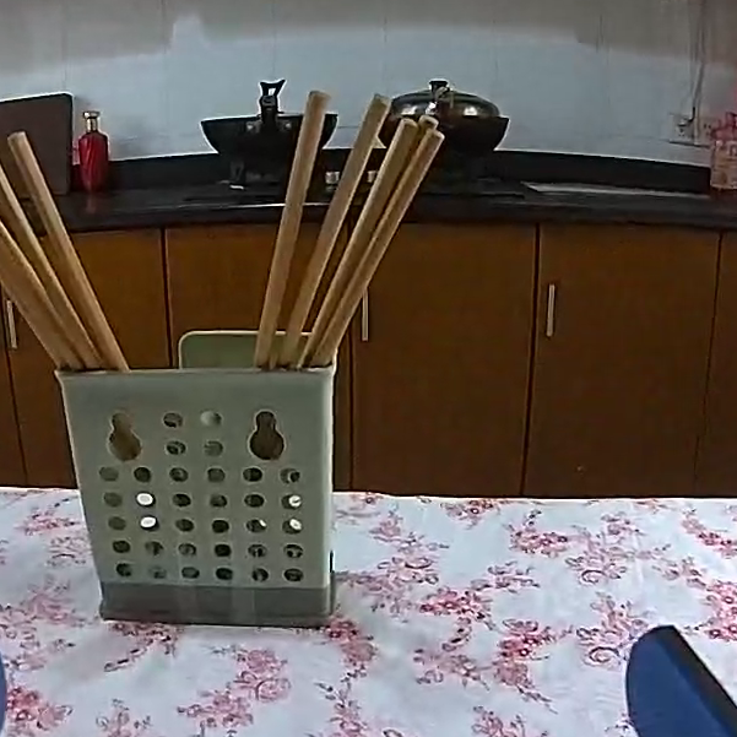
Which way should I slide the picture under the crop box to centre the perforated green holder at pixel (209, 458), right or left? Right
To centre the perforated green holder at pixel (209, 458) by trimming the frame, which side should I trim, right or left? Right
